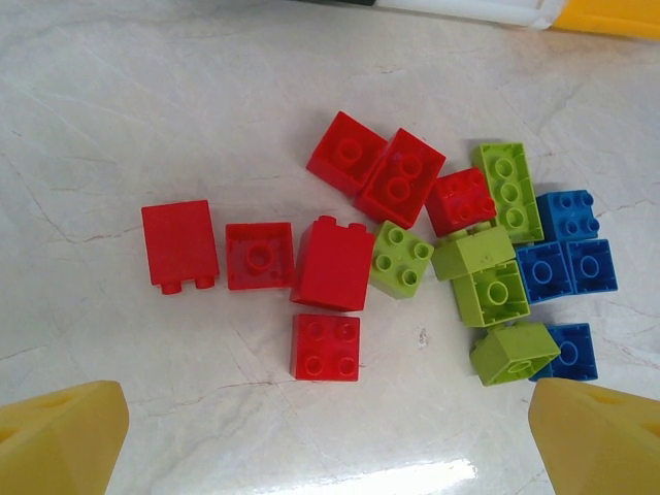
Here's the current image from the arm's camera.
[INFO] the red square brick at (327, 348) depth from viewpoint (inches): 7.8
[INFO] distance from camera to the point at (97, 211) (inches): 8.0
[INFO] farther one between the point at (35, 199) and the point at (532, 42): point at (532, 42)
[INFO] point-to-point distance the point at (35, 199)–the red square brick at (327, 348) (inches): 6.3
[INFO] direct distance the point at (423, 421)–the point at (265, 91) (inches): 8.2
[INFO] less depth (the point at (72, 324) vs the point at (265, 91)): point at (72, 324)
